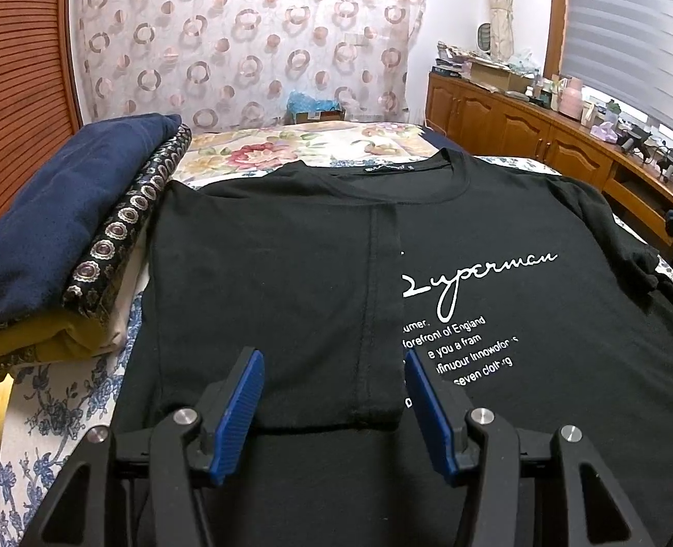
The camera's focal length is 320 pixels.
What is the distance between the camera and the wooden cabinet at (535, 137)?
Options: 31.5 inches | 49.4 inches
49.4 inches
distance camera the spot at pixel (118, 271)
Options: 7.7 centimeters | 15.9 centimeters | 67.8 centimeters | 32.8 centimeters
15.9 centimeters
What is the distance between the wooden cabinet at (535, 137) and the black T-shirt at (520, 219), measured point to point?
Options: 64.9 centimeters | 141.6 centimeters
141.6 centimeters
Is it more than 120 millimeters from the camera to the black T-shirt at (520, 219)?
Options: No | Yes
Yes
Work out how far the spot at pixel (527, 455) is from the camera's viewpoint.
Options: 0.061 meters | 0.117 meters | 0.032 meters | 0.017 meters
0.061 meters
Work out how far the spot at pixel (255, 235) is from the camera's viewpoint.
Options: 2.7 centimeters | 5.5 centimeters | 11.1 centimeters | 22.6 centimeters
22.6 centimeters
